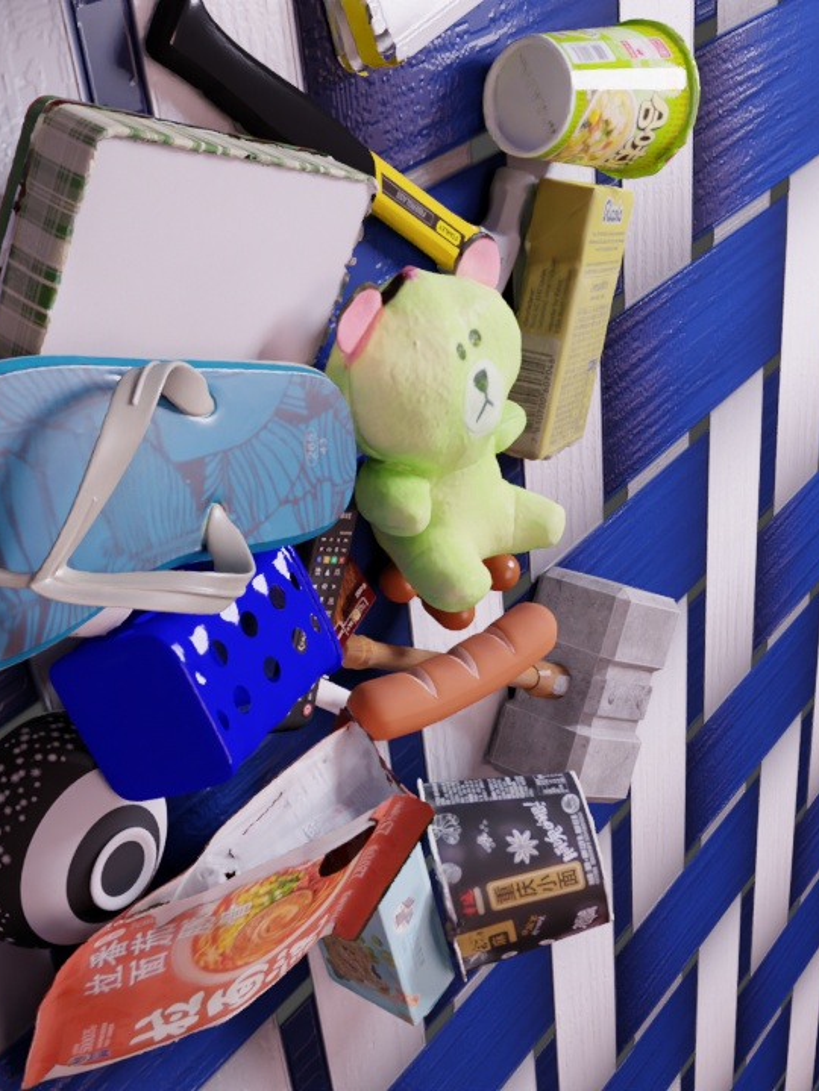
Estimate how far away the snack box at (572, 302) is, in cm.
92.4
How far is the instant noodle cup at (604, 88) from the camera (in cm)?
85.6
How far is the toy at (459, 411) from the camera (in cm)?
77.0
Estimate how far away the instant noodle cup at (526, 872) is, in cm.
95.2
